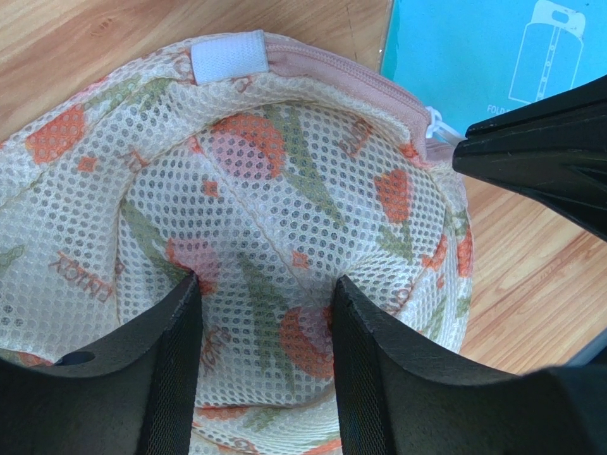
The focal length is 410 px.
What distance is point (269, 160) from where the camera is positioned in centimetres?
13.2

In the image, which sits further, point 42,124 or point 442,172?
point 442,172

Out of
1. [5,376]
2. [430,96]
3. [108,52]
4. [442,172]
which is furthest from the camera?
[430,96]

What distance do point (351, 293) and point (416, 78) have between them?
0.334 ft

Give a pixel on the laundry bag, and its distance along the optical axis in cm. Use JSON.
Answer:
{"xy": [279, 170], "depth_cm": 13.2}

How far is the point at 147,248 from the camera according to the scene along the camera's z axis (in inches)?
5.20

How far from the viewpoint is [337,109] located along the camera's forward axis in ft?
0.46

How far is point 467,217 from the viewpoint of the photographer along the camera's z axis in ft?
0.57

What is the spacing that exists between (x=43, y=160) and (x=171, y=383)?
0.08m

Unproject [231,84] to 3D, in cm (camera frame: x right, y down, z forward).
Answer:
(-2.2, -4.4, 12.6)

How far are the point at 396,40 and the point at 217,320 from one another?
129mm

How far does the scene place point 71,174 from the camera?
12.3 centimetres

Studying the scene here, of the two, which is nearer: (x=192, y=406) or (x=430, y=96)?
(x=192, y=406)

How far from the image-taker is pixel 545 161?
119mm

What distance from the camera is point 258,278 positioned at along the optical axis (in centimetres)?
13.1

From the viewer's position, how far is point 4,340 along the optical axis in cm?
11.7

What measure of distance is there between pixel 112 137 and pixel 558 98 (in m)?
0.13

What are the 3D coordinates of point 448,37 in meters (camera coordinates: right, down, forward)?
(0.060, -0.079, 0.176)
